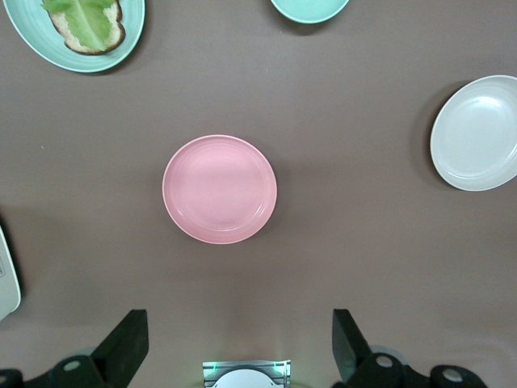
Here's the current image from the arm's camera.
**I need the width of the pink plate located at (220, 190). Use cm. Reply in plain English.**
The breadth of the pink plate located at (220, 190) is about 20.0 cm.

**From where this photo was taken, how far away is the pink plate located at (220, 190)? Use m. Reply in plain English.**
The pink plate located at (220, 190) lies at roughly 0.569 m from the camera.

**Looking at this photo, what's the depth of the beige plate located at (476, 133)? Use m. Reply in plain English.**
In camera coordinates, the beige plate located at (476, 133) has a depth of 0.552 m.

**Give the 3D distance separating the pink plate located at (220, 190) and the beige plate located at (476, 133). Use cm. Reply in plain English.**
Straight-line distance, the pink plate located at (220, 190) to the beige plate located at (476, 133): 46.8 cm.

